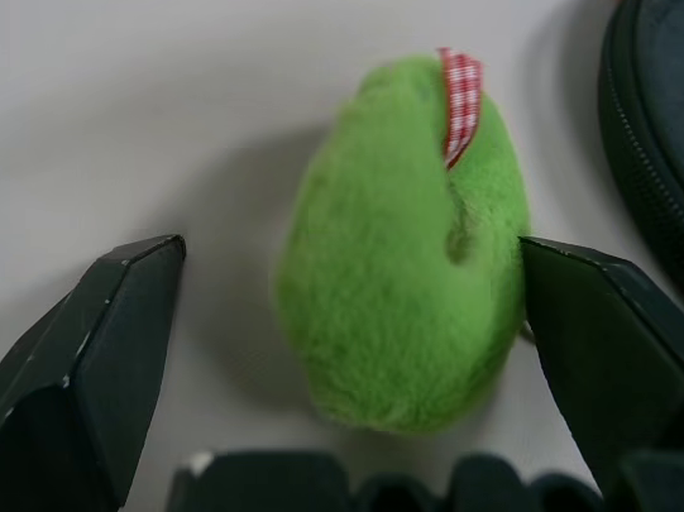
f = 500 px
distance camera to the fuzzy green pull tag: 3 in
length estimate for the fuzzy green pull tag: 3 in
